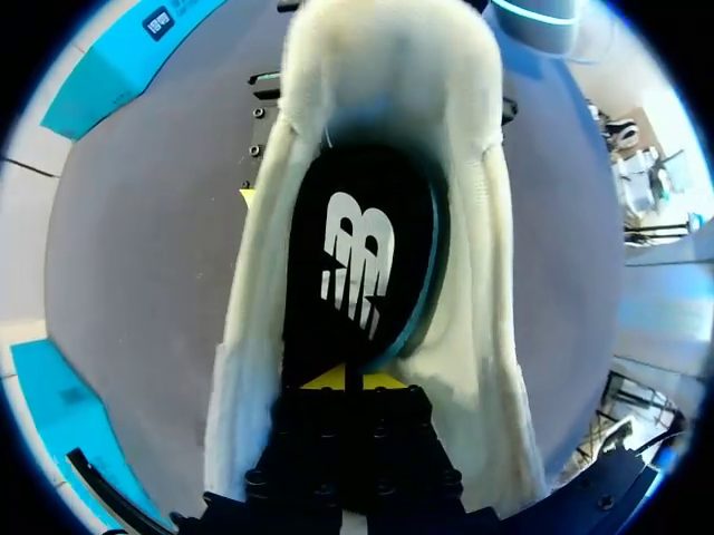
The distance between the camera and pixel <546, 273> comes out to 14 cm.
The scene depth at pixel <184, 162> is 14 cm.
From the lens, pixel <211, 112> is about 14 cm away.
The z-distance from the camera to pixel <515, 222> is 14 cm.
Measured from the camera, pixel <165, 276> is 14 cm away.
Looking through the camera, pixel <187, 305> is about 14 cm away.
The z-distance from the camera to pixel <177, 148> is 14 cm.
